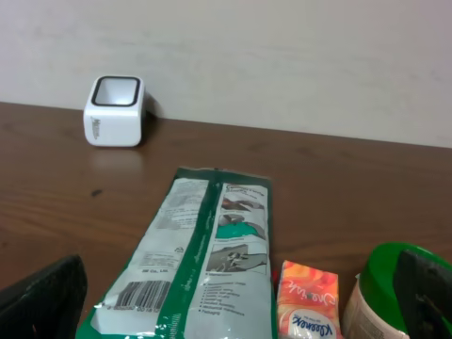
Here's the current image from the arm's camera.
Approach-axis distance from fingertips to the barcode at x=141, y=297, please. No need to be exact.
Still 0.10 metres.

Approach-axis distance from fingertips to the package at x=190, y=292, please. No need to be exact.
Still 0.10 metres.

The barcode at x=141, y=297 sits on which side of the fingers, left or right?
Easy: left.

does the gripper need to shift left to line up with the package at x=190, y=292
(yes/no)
Yes.

